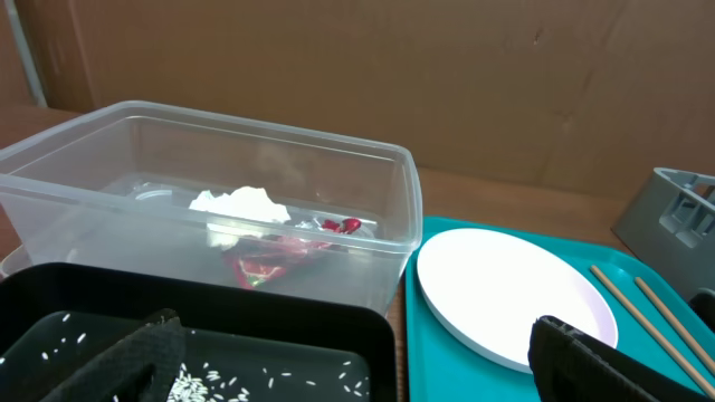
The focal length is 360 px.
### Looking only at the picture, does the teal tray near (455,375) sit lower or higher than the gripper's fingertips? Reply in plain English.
The teal tray near (455,375) is lower in the picture.

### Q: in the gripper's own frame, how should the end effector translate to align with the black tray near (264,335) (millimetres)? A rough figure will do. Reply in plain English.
Just 72 mm to the left and 142 mm down.

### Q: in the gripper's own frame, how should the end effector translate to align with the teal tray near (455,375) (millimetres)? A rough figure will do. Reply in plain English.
Just 75 mm to the right and 171 mm down.

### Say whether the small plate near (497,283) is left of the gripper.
nope

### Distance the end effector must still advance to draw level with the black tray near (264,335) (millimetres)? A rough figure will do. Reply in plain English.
133 mm in the pointing direction.

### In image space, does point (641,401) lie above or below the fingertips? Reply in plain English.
In the image, point (641,401) is below the fingertips.

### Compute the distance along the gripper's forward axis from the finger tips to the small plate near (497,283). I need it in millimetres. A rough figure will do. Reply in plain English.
230 mm more.

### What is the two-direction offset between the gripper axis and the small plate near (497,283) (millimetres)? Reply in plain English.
The sideways and vertical offset from the gripper's axis to the small plate near (497,283) is 144 mm to the right and 169 mm down.

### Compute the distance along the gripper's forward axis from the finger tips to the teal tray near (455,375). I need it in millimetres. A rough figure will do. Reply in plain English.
Around 121 mm to go.

